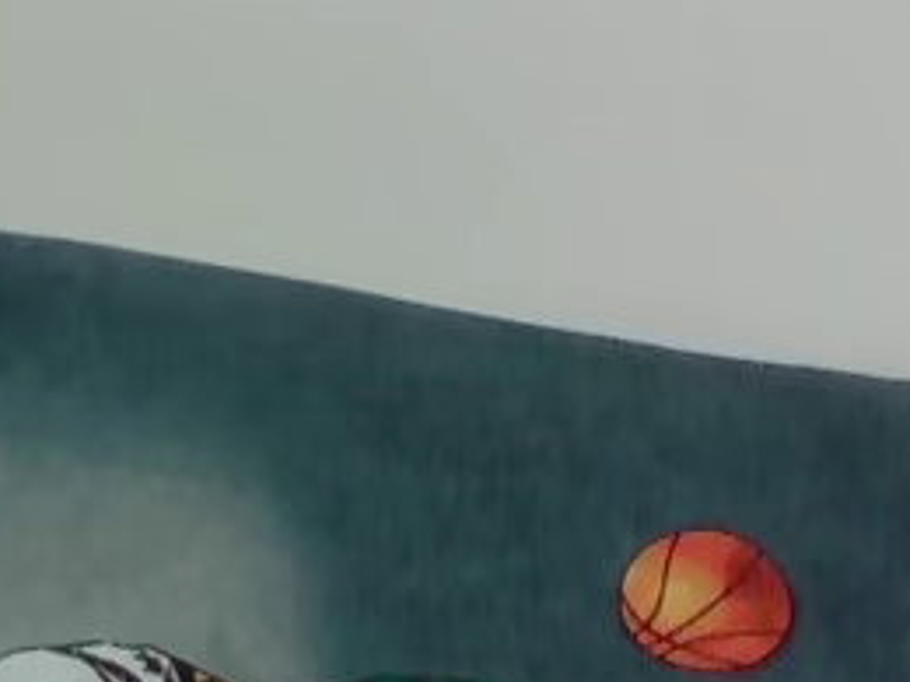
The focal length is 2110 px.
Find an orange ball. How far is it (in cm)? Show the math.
Pixel: (701, 592)
Edge pixels: (621, 601), (792, 601)
Size in the image = 792 - 621 = 171 px
Physical size: about 2.7 cm
Depth = focal length * physical size / size in the image = 2110 * 2.7 / 171 = 33.3 cm
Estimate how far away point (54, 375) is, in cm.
39.7
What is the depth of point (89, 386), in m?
0.39
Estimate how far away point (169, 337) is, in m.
0.40
